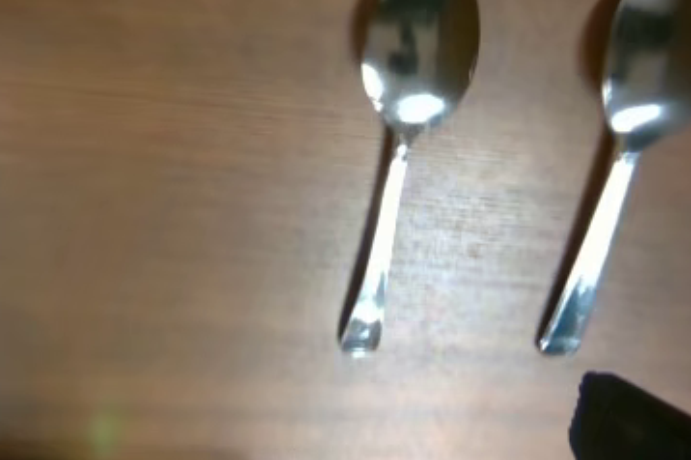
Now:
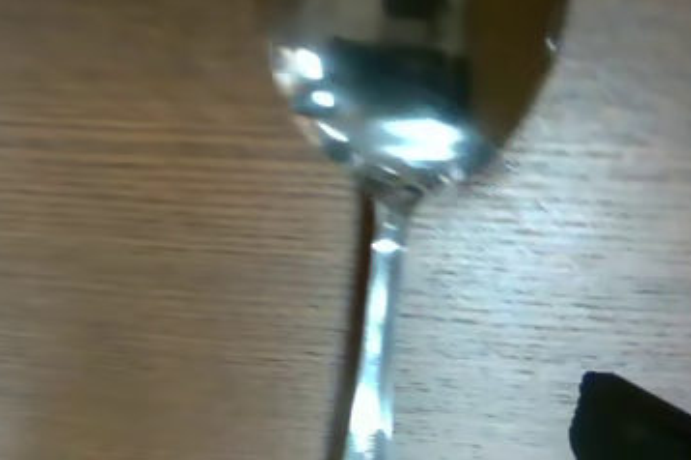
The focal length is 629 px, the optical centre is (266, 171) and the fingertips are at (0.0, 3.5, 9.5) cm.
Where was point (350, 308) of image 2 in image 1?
[372, 197]
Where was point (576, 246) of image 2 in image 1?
[480, 166]
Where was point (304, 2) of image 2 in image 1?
[368, 45]
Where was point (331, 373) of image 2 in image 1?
[357, 238]
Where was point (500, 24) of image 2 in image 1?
[450, 63]
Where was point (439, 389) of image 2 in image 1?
[412, 248]
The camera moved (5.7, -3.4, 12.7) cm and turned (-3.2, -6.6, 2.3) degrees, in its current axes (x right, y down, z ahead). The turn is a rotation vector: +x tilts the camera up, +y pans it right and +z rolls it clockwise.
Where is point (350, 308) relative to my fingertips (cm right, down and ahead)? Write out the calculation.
In image 1: (372, 197)
Lens distortion: small
With the camera's turn undone = (372, 197) rotated by (3.2, 6.6, -2.3) degrees = (449, 156)
Disparity in y = 156 - 308 = -152 px
Pixels from centre = 156 - 171 = -15 px
Depth = (focal length * move down - pixels from centre * move ahead) / disparity = (629 * (-3.4) - (-15) * 12.7) / (-152) = (-2138.6 - (-190.5)) / (-152) = -1948.1 / (-152) = 12.8 cm
Right of the camera = (x - centre x) * depth / focal length = (350 - 266) * 12.8 / 629 = 1.7 cm
Down from the camera = (y - centre y) * depth / focal length = (308 - 171) * 12.8 / 629 = 2.8 cm
From the fingertips = (right, down, depth) - fingertips = (1.7, 2.8, 12.8) - (0.0, 3.5, 9.5) = (1.7, -0.7, 3.3) cm
Would the fingertips close on that exact spot? no
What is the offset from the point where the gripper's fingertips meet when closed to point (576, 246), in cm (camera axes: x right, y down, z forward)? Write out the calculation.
In image 1: (480, 166)
Lens distortion: small
With the camera's turn undone = (480, 166) rotated by (3.2, 6.6, -2.3) degrees = (564, 119)
Disparity in y = 119 - 246 = -127 px
Pixels from centre = 119 - 171 = -52 px
Depth = (focal length * move down - pixels from centre * move ahead) / disparity = (629 * (-3.4) - (-52) * 12.7) / (-127) = (-2138.6 - (-660.4)) / (-127) = -1478.2 / (-127) = 11.6 cm
Right of the camera = (x - centre x) * depth / focal length = (576 - 266) * 11.6 / 629 = 5.7 cm
Down from the camera = (y - centre y) * depth / focal length = (246 - 171) * 11.6 / 629 = 1.4 cm
From the fingertips = (right, down, depth) - fingertips = (5.7, 1.4, 11.6) - (0.0, 3.5, 9.5) = (5.7, -2.1, 2.1) cm
Would the fingertips close on that exact spot? no
